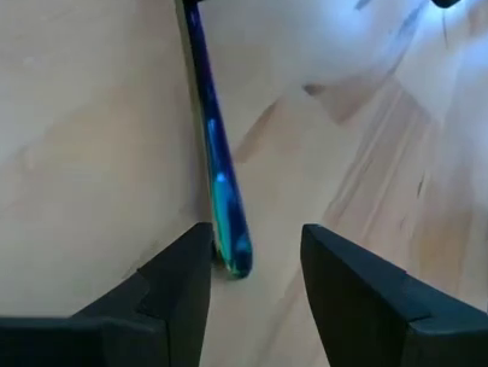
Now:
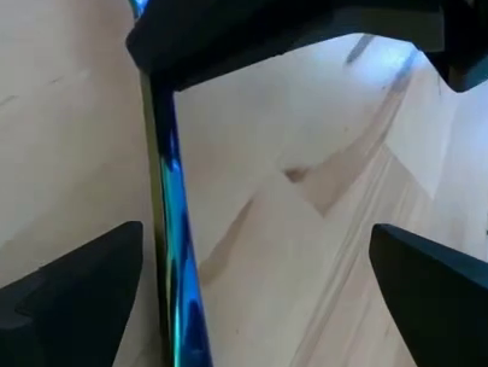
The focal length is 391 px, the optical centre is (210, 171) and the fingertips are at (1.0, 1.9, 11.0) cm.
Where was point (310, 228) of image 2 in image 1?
[327, 133]
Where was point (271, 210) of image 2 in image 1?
[293, 115]
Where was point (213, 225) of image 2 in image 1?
[244, 118]
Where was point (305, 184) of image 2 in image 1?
[322, 97]
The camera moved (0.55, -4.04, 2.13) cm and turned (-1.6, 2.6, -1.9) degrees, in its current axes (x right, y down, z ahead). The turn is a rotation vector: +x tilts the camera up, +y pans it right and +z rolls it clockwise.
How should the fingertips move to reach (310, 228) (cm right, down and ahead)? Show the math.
Match in image 1: (327, 133)
Lens distortion: small
With the camera's turn undone = (327, 133) rotated by (1.6, -2.6, 1.9) degrees = (310, 126)
Parallax in y = 126 - 228 = -102 px
Pixels from centre = 126 - 171 = -45 px
Depth = (focal length * move down - pixels from centre * move ahead) / parallax = (391 * (-4.04) - (-45) * 2.13) / (-102) = (-1579.64 - (-95.85)) / (-102) = -1483.79 / (-102) = 14.5 cm
Right of the camera = (x - centre x) * depth / focal length = (310 - 210) * 14.5 / 391 = 3.7 cm
Down from the camera = (y - centre y) * depth / focal length = (228 - 171) * 14.5 / 391 = 2.1 cm
Offset = (right, down, depth) - fingertips = (3.7, 2.1, 14.5) - (1.0, 1.9, 11.0) = (2.7, 0.2, 3.5) cm
Would the fingertips close on that exact spot? no
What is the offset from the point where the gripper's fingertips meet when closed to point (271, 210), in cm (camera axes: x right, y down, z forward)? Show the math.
Match in image 1: (293, 115)
Lens distortion: small
With the camera's turn undone = (293, 115) rotated by (1.6, -2.6, 1.9) degrees = (277, 107)
Parallax in y = 107 - 210 = -103 px
Pixels from centre = 107 - 171 = -64 px
Depth = (focal length * move down - pixels from centre * move ahead) / parallax = (391 * (-4.04) - (-64) * 2.13) / (-103) = (-1579.64 - (-136.32)) / (-103) = -1443.32 / (-103) = 14.0 cm
Right of the camera = (x - centre x) * depth / focal length = (271 - 210) * 14.0 / 391 = 2.2 cm
Down from the camera = (y - centre y) * depth / focal length = (210 - 171) * 14.0 / 391 = 1.4 cm
Offset = (right, down, depth) - fingertips = (2.2, 1.4, 14.0) - (1.0, 1.9, 11.0) = (1.2, -0.5, 3.0) cm
Would the fingertips close on that exact spot? no
